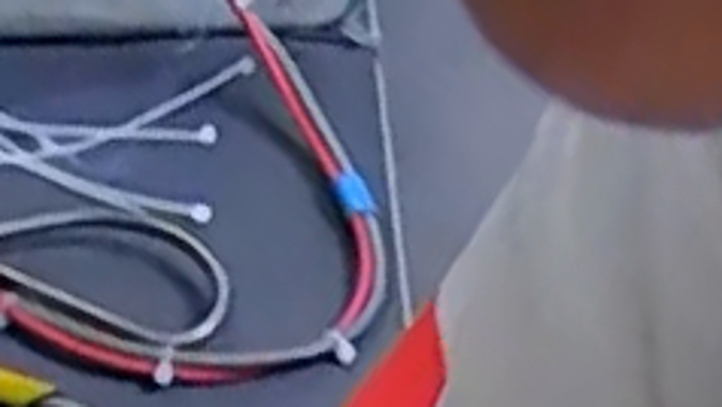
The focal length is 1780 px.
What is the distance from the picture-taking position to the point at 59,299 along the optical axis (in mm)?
565

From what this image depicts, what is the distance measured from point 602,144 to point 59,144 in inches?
16.39

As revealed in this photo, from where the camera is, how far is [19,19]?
699mm

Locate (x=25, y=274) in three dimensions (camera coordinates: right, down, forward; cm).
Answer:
(-10.9, 2.3, 57.4)

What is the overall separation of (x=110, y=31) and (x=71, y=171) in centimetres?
8.7

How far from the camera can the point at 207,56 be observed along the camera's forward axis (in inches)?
25.91

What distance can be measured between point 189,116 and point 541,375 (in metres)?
0.417

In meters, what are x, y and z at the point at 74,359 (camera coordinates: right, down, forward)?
(-0.089, 0.049, 0.548)

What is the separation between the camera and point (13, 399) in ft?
1.736

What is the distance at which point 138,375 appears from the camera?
1.773 feet

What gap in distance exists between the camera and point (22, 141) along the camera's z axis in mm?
647

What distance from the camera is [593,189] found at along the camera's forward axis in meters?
0.250

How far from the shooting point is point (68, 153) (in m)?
0.641

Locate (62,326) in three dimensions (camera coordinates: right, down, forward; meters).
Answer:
(-0.094, 0.039, 0.558)

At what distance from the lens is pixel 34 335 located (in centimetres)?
55.7
